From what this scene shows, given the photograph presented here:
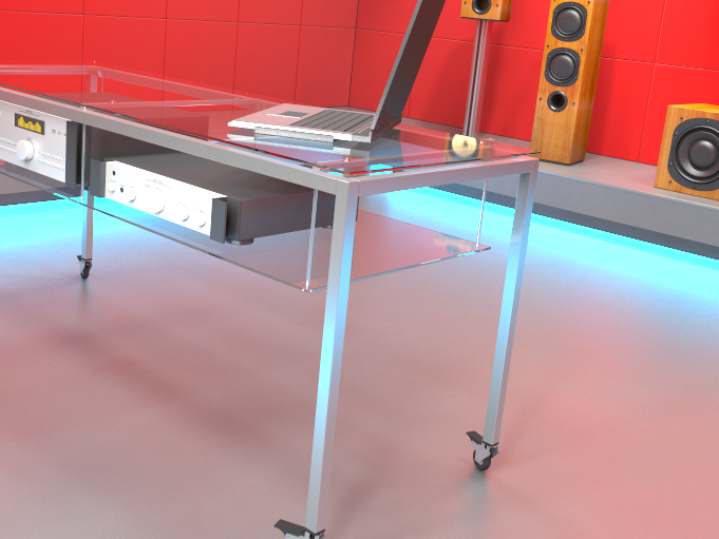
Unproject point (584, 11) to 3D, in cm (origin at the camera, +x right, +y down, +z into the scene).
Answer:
(103, -119, 430)

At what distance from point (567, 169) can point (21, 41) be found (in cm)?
262

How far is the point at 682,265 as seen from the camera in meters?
3.89

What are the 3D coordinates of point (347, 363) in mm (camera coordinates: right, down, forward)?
(-32, 249, 2510)

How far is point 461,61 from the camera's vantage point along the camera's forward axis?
5.43 meters

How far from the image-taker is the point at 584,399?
8.02ft

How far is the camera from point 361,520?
1779 mm

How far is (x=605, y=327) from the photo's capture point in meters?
3.02

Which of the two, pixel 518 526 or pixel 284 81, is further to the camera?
pixel 284 81

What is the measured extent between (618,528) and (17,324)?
1623 mm

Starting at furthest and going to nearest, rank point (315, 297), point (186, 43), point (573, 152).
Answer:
1. point (186, 43)
2. point (573, 152)
3. point (315, 297)

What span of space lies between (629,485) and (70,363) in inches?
52.8

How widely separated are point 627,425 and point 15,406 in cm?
144

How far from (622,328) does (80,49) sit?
293cm

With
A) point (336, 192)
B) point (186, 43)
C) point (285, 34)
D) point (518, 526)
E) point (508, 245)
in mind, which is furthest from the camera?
point (285, 34)

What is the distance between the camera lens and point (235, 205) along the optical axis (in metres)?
1.69

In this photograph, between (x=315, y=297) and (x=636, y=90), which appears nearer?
(x=315, y=297)

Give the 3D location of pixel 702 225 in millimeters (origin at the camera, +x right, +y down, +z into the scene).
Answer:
(1384, -182, 3853)

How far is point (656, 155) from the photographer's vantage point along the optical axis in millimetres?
4756

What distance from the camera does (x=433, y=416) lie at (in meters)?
2.25

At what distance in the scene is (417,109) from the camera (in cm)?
569

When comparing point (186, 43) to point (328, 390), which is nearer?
point (328, 390)

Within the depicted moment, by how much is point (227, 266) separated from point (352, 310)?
21.9 inches
